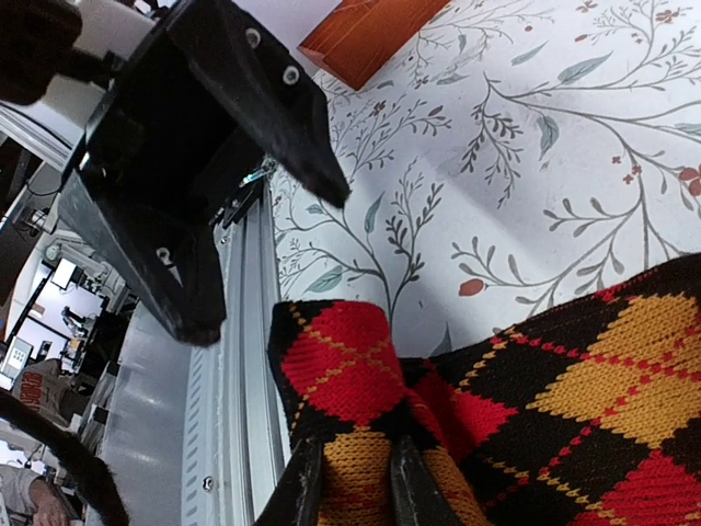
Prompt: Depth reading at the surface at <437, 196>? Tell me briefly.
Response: 17 cm or so.

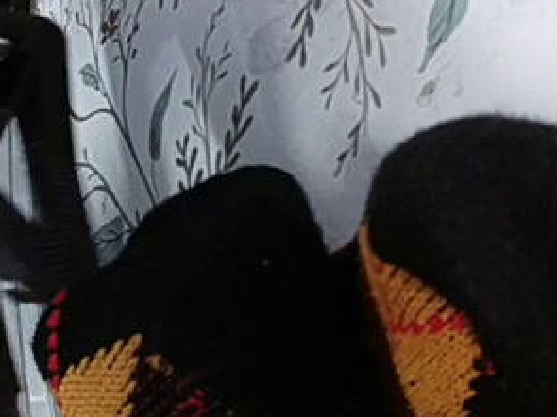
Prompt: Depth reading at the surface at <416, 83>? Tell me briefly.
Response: 12 cm or so.

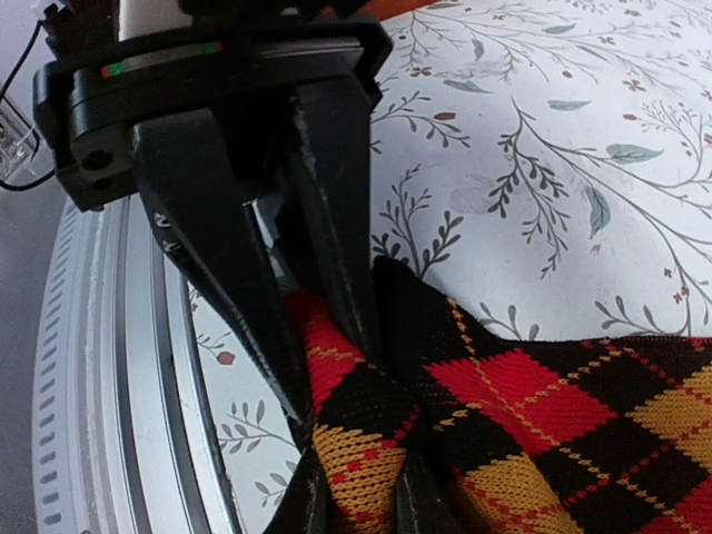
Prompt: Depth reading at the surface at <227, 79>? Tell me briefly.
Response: 7 cm or so.

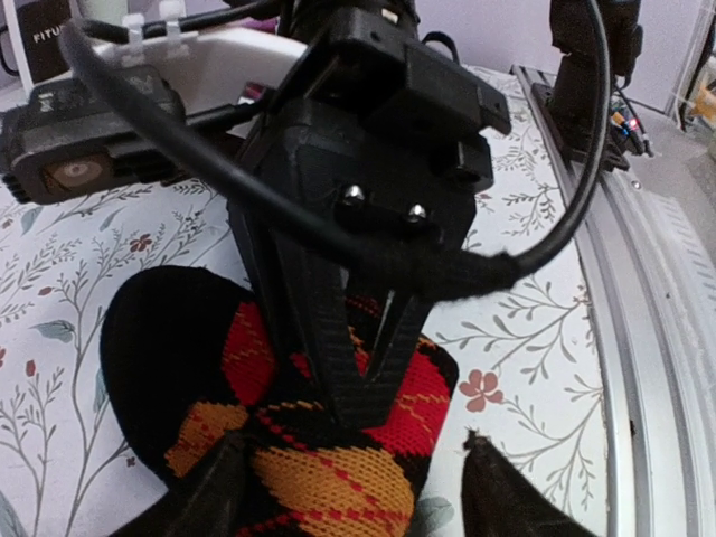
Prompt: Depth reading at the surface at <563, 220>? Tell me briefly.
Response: 7 cm or so.

